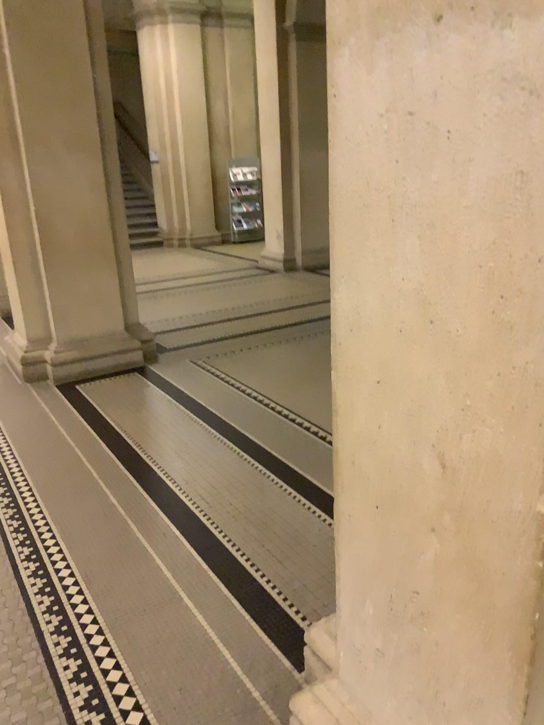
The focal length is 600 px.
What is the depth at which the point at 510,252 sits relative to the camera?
0.85 m

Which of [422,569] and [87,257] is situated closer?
[422,569]

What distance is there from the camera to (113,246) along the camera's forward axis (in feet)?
15.5

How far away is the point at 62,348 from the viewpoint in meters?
4.69

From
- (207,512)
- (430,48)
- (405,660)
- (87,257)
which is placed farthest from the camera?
(87,257)

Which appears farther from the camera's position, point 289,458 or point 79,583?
point 289,458

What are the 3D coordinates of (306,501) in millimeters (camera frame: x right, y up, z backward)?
(167, -698, -2865)

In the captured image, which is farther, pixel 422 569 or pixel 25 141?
pixel 25 141

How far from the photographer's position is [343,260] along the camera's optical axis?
3.87 feet

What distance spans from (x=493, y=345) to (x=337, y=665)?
1062 millimetres

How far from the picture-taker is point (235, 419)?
3.80m

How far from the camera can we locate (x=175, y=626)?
2.12 m

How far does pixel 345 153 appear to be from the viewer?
3.62ft

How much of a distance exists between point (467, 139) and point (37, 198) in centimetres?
410

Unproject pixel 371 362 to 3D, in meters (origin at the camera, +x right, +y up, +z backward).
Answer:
(0.20, -0.02, -1.18)

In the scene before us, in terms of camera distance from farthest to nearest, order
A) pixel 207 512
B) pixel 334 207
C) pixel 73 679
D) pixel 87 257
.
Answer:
pixel 87 257 → pixel 207 512 → pixel 73 679 → pixel 334 207

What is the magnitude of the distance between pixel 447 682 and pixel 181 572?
1431mm

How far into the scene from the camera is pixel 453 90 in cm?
88

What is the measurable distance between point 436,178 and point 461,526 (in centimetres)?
59

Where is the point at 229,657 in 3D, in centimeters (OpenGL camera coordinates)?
(-14, -99, -198)

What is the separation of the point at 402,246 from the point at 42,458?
2.95 m

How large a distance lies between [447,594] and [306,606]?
1.17 meters

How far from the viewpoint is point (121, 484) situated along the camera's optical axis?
10.2ft
